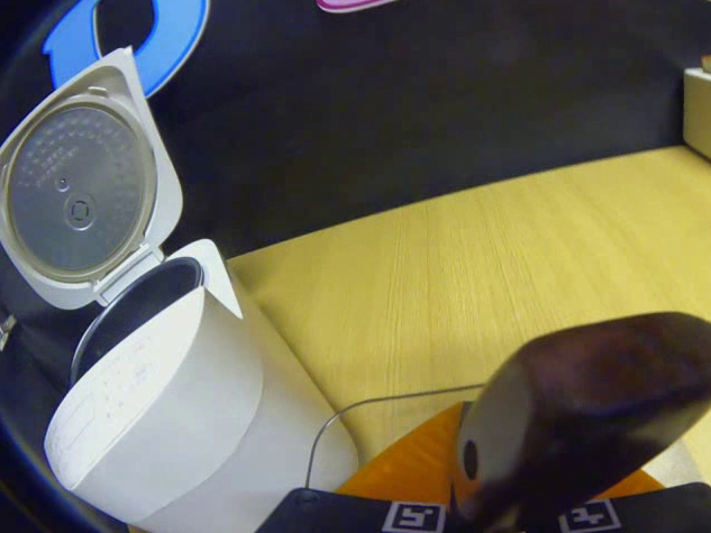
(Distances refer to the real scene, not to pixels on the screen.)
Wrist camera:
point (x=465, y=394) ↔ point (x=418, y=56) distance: 39.5 cm
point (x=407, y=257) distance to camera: 45.0 cm
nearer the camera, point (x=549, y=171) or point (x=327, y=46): point (x=327, y=46)
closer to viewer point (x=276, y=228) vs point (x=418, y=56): point (x=418, y=56)
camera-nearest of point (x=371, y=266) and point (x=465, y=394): point (x=465, y=394)
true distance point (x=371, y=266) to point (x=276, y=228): 19.7 cm
